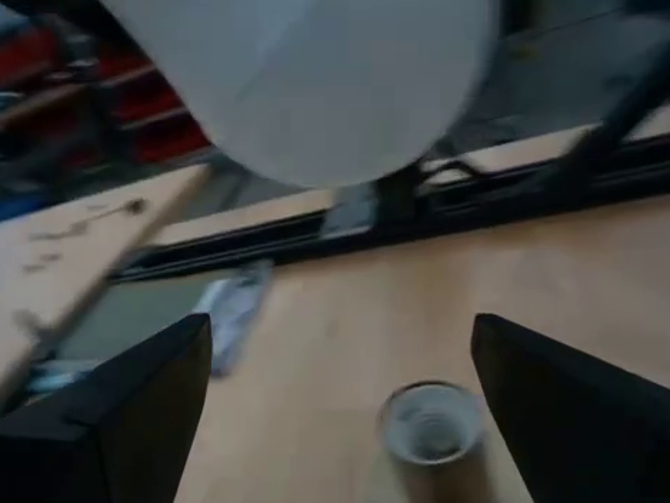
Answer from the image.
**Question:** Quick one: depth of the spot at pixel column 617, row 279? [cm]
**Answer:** 33 centimeters

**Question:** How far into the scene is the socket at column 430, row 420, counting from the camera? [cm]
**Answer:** 19 centimeters

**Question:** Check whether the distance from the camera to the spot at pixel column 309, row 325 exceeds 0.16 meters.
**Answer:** yes

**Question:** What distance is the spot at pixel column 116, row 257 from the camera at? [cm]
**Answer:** 67 centimeters

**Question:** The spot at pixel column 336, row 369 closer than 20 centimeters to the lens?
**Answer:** no

